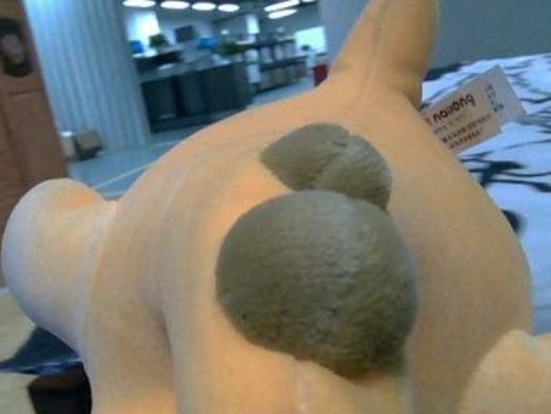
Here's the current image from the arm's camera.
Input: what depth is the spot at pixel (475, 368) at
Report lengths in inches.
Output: approximately 5.0 inches
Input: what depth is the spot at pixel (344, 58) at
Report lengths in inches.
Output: approximately 7.1 inches
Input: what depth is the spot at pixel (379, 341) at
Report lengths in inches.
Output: approximately 2.5 inches
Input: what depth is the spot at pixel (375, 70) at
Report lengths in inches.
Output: approximately 6.9 inches
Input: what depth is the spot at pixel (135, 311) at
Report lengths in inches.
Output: approximately 4.5 inches
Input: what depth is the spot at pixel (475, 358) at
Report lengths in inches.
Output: approximately 5.0 inches
